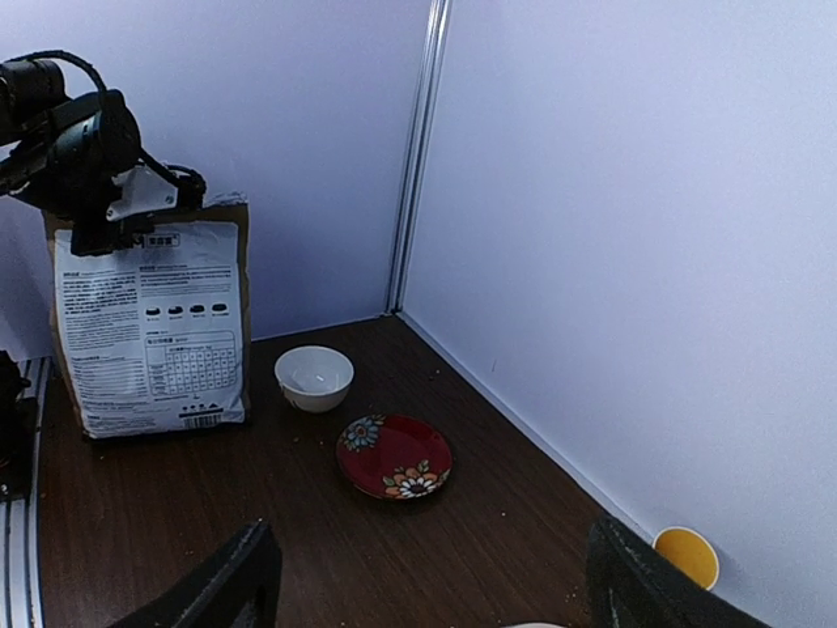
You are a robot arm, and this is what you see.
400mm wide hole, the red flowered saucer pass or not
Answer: yes
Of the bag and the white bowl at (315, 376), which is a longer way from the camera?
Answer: white bowl
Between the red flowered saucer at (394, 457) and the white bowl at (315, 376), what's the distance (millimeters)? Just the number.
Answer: 183
